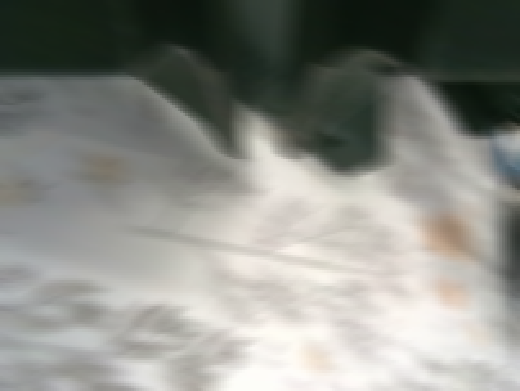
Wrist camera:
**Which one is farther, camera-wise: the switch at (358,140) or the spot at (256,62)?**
switch at (358,140)

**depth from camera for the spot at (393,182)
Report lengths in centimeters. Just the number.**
25.6

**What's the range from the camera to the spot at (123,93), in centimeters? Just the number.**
13.9

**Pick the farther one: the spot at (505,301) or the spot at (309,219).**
spot at (505,301)

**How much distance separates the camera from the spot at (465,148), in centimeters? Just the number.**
36.9

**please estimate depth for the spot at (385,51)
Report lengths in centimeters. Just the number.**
4.2

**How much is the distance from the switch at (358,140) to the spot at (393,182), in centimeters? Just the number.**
7.4

